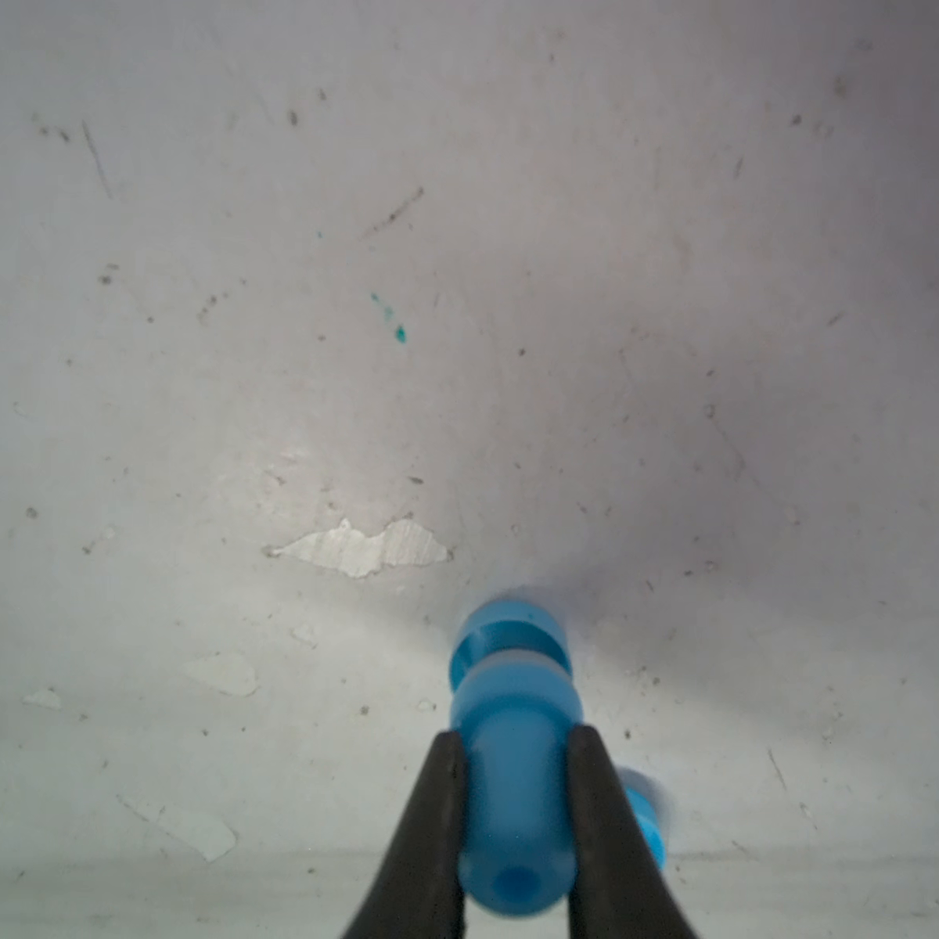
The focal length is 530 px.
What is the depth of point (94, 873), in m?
0.14
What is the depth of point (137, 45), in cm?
9.1
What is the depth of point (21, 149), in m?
0.10
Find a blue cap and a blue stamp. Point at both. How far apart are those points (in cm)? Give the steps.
Blue cap: pixel (508, 630), depth ≈ 11.3 cm
Blue stamp: pixel (516, 814), depth ≈ 7.6 cm
Offset across the image ≈ 1.3 cm
Depth offset = 11.3 − 7.6 = 3.7 cm
Distance = √(offset across the image² + depth offset²) = √(1.3² + 3.7²) = 3.9 cm
